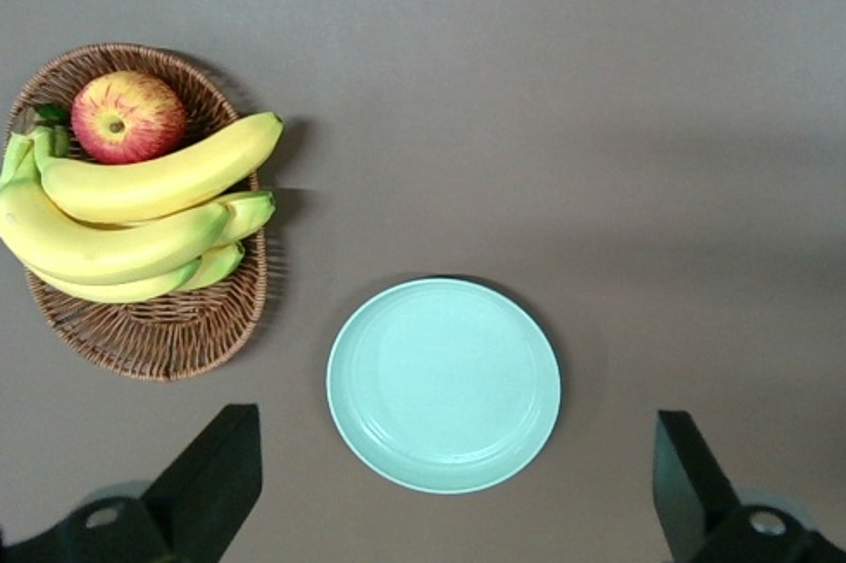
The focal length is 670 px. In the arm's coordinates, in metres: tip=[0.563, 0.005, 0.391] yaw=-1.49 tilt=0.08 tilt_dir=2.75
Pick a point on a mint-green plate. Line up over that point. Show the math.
Mint-green plate: pixel (445, 381)
Where the gripper would land: (505, 196)
Gap right in the image ~ -0.056 m
Gap up in the image ~ -0.164 m
Image right, in the arm's axes = (cos(yaw), sin(yaw)) = (cos(-1.49), sin(-1.49)) = (0.081, -0.997)
Image up, in the arm's axes = (-sin(yaw), cos(yaw)) = (0.997, 0.081)
Move = gap right * image right + gap up * image up = -0.056 * (0.081, -0.997) + (-0.164) * (0.997, 0.081) = (-0.168, 0.043) m
New position = tip + move = (0.563, 0.005) + (-0.168, 0.043) = (0.395, 0.048) m
Length of the move = sqrt((-0.168)**2 + 0.043**2) = 0.173 m
Lined up before moving (within 0.02 m)? 0.173 >= 0.02, so no
